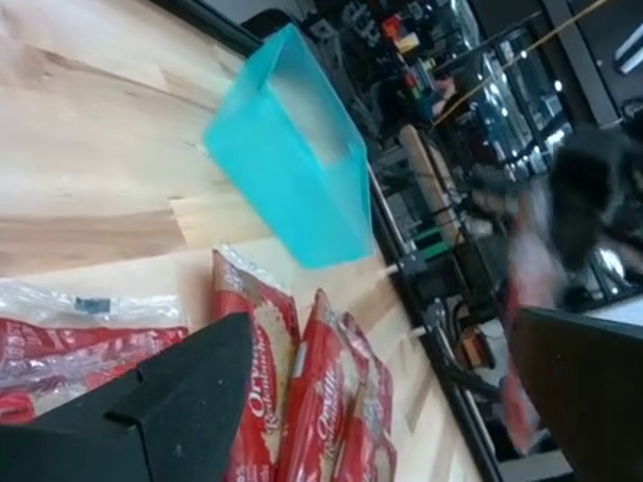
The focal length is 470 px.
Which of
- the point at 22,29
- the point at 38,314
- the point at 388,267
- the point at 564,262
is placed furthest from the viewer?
the point at 388,267

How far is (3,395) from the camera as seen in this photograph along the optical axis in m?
0.17

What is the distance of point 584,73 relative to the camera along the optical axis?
436.6cm

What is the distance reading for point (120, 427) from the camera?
61mm

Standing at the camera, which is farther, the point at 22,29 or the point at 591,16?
the point at 591,16

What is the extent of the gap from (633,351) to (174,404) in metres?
0.07

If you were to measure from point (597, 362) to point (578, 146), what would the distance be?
377 mm

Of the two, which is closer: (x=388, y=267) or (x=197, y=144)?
(x=197, y=144)

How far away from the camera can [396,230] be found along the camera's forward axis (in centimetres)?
83.4

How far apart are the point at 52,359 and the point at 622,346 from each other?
20.3 centimetres

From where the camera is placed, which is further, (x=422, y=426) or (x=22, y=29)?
(x=422, y=426)

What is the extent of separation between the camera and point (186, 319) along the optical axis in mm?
290

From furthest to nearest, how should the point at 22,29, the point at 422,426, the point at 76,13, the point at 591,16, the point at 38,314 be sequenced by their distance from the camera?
the point at 591,16 > the point at 422,426 > the point at 76,13 > the point at 22,29 > the point at 38,314

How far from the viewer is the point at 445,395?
2.533ft

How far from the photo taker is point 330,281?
0.53 m

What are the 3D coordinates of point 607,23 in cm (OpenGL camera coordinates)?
(272.9, 207.1, -437.0)

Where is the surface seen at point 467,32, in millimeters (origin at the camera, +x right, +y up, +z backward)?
(1371, 1959, -4372)

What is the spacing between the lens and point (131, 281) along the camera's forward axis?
0.863 ft

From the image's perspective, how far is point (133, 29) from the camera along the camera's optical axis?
1.231ft

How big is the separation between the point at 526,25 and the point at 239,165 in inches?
194.39

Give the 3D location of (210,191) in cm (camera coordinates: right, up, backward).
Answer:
(-8.8, 3.9, -37.8)

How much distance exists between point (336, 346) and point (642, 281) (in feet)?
0.84

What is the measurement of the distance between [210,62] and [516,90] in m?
4.54
